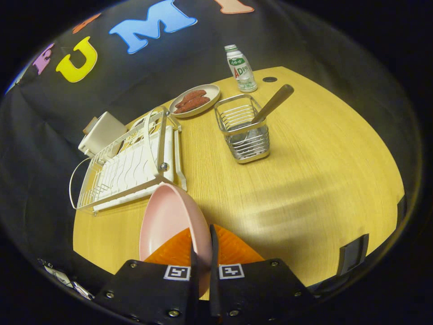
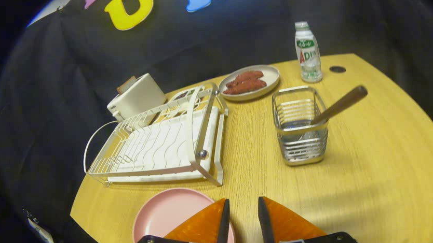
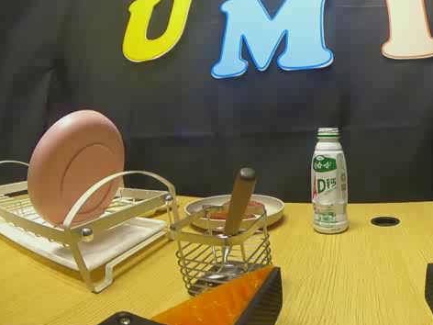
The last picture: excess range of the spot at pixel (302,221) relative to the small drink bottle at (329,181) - 119 millimeters.
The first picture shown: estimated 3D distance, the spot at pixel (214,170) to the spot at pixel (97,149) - 495 millimeters.
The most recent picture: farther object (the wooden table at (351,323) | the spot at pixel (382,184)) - The spot at pixel (382,184).
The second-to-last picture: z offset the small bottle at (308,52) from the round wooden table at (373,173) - 199 millimeters.
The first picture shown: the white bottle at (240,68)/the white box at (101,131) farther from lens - The white box.
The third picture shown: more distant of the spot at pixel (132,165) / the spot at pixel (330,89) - The spot at pixel (132,165).
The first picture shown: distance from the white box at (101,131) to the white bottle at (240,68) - 580 millimeters.
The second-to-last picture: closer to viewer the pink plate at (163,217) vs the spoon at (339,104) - The spoon.
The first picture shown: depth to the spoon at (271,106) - 162 millimeters.
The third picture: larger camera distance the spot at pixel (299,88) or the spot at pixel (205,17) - The spot at pixel (205,17).
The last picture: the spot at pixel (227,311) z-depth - 109 millimeters.
